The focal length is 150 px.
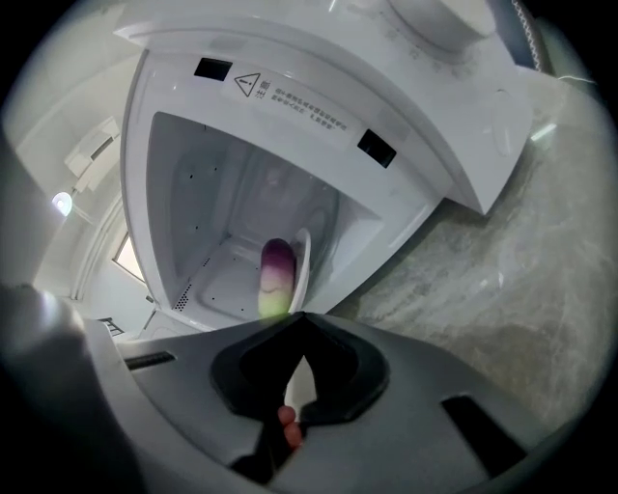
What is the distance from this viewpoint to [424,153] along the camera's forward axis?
2.44 inches

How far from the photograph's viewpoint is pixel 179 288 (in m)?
0.195

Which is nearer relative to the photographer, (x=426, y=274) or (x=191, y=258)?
(x=426, y=274)

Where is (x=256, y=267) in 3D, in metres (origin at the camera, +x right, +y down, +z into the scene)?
(-0.139, 0.062, 0.376)

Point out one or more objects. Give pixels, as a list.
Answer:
- white plate (302, 260)
- purple eggplant (275, 275)

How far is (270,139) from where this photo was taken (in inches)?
2.58

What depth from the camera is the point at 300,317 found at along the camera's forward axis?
9.7 centimetres

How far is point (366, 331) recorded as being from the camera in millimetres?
75

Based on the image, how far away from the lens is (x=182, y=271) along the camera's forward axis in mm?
208

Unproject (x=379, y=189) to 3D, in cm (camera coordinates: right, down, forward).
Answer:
(4.4, -3.3, 8.1)

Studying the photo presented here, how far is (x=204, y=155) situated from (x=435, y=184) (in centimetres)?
25.1

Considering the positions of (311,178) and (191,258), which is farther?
(311,178)

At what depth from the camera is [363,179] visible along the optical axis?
78 mm

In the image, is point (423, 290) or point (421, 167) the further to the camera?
point (423, 290)

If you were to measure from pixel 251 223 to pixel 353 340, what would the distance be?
37.0 centimetres

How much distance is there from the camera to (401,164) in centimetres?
7.0

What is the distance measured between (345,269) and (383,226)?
0.049 metres

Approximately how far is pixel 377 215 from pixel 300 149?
6.8cm
